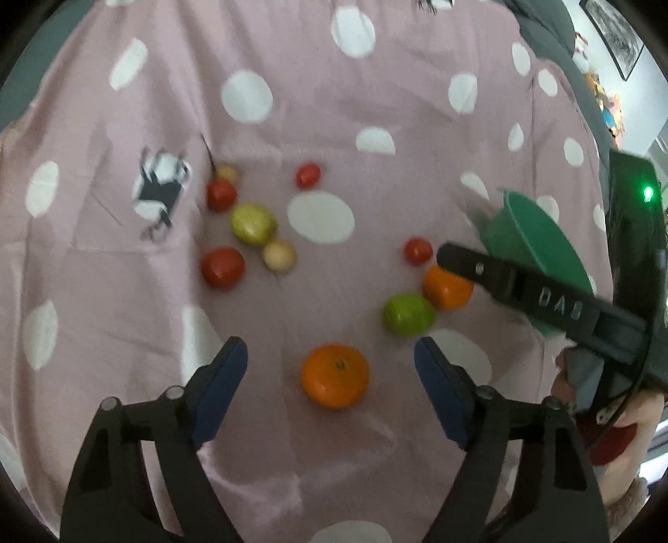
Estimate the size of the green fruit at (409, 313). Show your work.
True size ≈ 3.3 cm
Opposite edges: (409, 292), (409, 335)
Size in pixels = 335 − 292 = 43 px
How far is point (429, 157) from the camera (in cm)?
37.4
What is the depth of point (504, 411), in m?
0.058
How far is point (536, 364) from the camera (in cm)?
18.0
